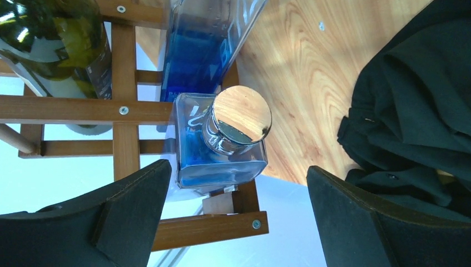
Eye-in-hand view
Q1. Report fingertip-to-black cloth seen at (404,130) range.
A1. 13.6 cm

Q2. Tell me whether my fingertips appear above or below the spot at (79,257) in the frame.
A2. above

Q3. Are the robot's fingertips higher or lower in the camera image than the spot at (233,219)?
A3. higher

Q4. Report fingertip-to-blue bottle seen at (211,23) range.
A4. 11.0 cm

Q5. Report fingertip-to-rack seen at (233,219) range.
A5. 7.7 cm

